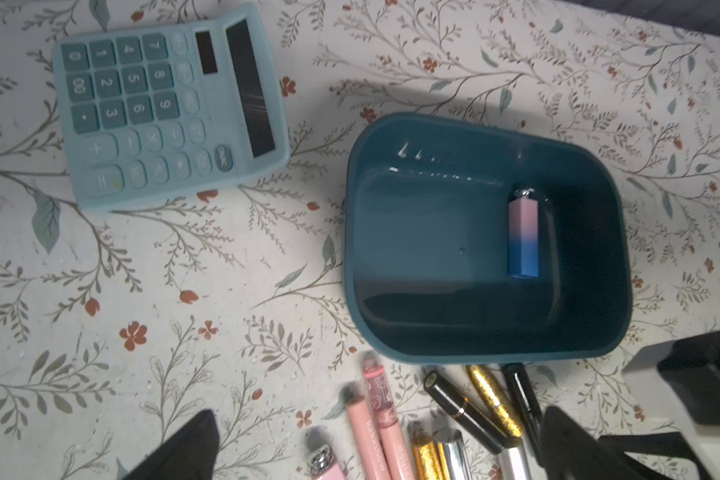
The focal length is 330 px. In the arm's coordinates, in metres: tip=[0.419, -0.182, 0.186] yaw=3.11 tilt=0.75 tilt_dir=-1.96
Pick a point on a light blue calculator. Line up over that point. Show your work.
Light blue calculator: pixel (168, 96)
Going straight down, the gripper lands at: (310, 360)
Error right in the image ≈ -0.109 m
Error up in the image ≈ 0.173 m
Image right, in the arm's axes = (cos(yaw), sin(yaw)) = (cos(3.11), sin(3.11)) = (-1.000, 0.032)
Image up, in the arm's axes = (-sin(yaw), cos(yaw)) = (-0.032, -1.000)
Move = error right × image right + error up × image up = -0.109 × (-1.000, 0.032) + 0.173 × (-0.032, -1.000) = (0.103, -0.176) m
Target = tip + move = (0.419, -0.182) + (0.103, -0.176) = (0.522, -0.358) m
Length of the move = √(0.103² + (-0.176)²) = 0.204 m
Lined up before moving (within 0.02 m)? 0.204 ≥ 0.02, so no
